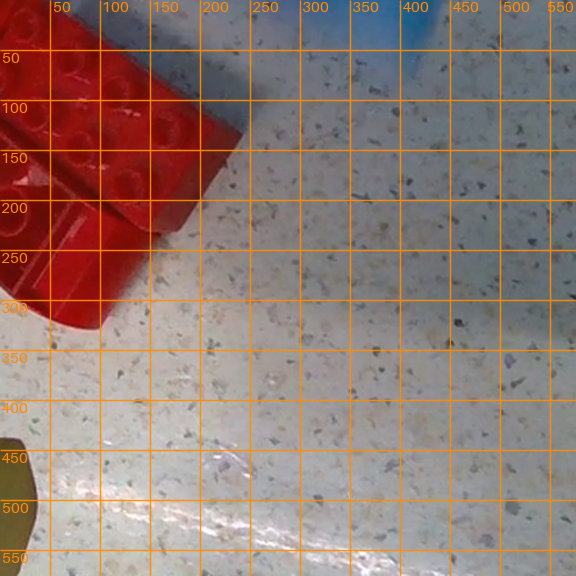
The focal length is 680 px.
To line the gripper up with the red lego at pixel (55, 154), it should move 0.07 m left and 0.01 m up.
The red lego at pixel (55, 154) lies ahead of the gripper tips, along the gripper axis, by 0.09 m.
